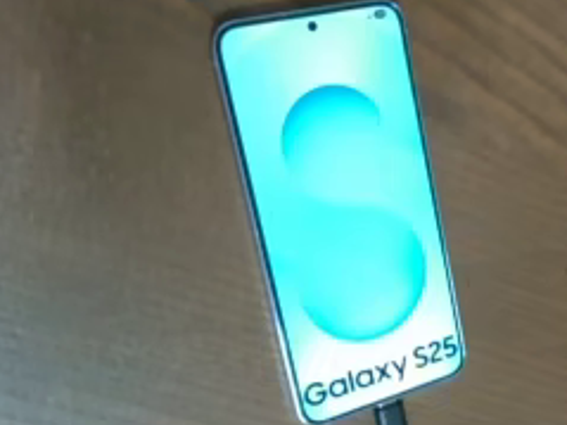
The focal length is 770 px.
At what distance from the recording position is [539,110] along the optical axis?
0.31 meters

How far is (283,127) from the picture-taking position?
0.896ft

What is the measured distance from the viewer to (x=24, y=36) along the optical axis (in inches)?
10.01

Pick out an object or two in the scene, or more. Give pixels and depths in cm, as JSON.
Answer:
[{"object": "phone", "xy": [342, 203], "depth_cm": 28.2}]

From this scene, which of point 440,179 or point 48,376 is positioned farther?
point 440,179

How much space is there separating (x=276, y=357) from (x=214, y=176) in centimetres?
6.9

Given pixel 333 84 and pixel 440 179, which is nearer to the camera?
pixel 333 84

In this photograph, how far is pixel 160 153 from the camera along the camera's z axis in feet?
0.88

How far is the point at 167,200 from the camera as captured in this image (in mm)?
271

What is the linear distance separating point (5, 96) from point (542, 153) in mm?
202

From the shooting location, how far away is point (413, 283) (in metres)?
0.29

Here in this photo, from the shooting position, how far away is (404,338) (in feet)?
0.96

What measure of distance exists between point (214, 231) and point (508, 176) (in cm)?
12.3

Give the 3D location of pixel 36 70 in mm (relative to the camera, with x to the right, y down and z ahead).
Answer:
(-74, -44, 256)

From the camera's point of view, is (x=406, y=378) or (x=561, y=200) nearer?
(x=406, y=378)

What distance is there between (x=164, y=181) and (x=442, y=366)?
0.13 metres

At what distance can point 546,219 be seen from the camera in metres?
0.32

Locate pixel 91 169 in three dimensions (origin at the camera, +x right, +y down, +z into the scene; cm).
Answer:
(-6.0, -1.3, 26.3)
